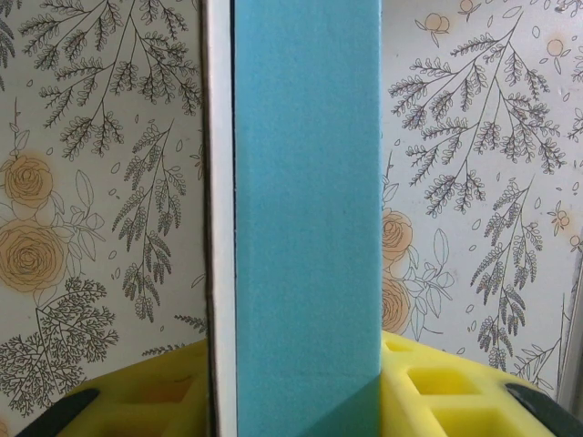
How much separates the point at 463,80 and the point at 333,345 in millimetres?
188

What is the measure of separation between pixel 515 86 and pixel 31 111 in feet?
0.874

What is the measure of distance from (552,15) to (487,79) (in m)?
0.049

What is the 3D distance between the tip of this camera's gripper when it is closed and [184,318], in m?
0.123

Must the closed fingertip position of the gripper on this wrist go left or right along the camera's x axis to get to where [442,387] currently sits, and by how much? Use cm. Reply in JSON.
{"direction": "right", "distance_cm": 2.8}

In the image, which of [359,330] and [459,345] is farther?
[459,345]

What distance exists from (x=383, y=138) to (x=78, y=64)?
0.171 m

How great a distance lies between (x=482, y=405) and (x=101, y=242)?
195 millimetres

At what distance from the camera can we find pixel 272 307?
5.9 cm

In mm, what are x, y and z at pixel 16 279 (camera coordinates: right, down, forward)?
(-154, 33, 194)

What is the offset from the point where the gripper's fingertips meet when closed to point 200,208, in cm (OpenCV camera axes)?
(-5.3, -4.0, 10.1)

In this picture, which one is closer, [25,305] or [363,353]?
[363,353]

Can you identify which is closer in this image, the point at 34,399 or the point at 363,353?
the point at 363,353

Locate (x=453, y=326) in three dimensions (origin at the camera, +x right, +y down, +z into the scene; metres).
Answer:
(0.090, 0.061, 0.200)

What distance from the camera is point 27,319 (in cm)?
19.5

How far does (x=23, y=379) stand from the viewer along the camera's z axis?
0.197 meters

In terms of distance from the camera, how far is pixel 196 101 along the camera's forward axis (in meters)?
0.192

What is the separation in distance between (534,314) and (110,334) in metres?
0.240

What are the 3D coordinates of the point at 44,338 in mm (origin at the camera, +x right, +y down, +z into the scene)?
(-140, 67, 196)

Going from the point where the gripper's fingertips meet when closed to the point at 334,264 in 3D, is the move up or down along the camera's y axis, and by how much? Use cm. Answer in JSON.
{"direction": "up", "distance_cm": 2.7}

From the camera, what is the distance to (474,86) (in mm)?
195

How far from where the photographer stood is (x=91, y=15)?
0.189 meters

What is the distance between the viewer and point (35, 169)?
7.57 inches

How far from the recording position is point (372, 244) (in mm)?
61

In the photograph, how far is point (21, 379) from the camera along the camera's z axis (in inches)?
7.74
